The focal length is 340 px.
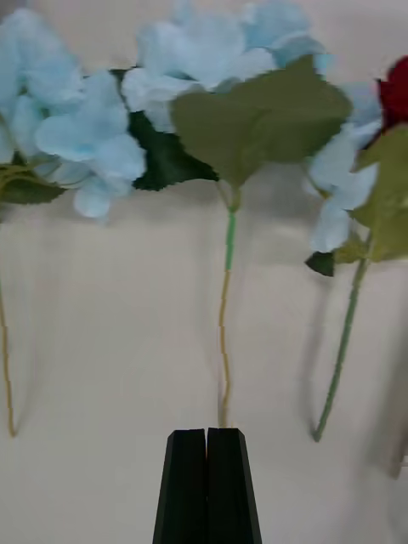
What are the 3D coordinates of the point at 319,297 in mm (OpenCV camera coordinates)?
(100, 20, 278)

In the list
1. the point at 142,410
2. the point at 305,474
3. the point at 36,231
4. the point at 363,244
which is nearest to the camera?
the point at 363,244

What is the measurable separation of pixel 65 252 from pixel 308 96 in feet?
0.65

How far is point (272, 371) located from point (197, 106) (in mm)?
222

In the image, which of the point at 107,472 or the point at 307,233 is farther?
the point at 107,472

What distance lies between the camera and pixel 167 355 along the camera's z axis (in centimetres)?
28.3

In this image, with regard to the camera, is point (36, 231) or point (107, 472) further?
point (107, 472)

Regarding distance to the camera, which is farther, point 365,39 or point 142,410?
point 142,410

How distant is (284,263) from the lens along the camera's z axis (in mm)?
269

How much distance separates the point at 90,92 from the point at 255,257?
0.16 m

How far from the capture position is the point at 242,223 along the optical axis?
0.26 metres

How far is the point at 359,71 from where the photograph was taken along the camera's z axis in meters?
0.24

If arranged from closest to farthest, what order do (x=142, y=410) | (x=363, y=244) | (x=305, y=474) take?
1. (x=363, y=244)
2. (x=142, y=410)
3. (x=305, y=474)

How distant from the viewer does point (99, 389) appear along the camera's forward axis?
0.942 ft

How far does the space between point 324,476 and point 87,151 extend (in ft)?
1.16

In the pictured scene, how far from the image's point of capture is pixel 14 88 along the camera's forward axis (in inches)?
6.24

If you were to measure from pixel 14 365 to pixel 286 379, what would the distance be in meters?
0.23

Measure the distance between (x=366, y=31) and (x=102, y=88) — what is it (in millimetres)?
190

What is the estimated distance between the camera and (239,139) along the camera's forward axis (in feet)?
0.59

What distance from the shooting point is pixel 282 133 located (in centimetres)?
17.1

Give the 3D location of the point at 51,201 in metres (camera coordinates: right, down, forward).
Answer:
(-0.111, -0.053, 0.249)

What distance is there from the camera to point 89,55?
0.23m

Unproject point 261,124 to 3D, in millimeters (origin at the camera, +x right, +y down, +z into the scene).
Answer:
(31, -74, 165)
